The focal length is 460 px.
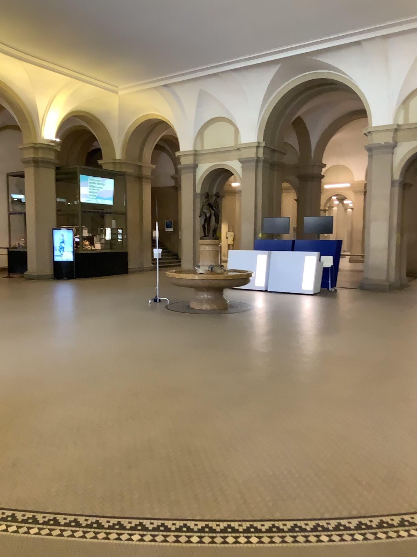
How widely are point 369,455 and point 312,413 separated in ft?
2.58

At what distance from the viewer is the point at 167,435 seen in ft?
11.9

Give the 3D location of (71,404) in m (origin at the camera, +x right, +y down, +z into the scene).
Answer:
(-1.25, 1.21, 4.23)

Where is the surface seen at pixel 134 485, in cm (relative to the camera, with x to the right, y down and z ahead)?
(-46, 134, 292)

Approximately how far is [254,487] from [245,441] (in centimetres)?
64

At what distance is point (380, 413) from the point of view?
13.4 ft

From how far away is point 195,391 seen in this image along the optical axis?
462 cm

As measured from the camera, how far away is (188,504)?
2.71 m

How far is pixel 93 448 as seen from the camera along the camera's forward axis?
3.40 metres

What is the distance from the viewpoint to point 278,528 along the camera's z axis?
2.48 m

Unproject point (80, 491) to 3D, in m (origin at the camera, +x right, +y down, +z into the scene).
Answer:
(-0.78, 1.35, 2.84)

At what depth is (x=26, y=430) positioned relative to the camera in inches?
145

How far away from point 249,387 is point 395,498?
6.87 feet

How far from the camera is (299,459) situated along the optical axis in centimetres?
327

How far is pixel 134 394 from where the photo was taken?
4527 mm
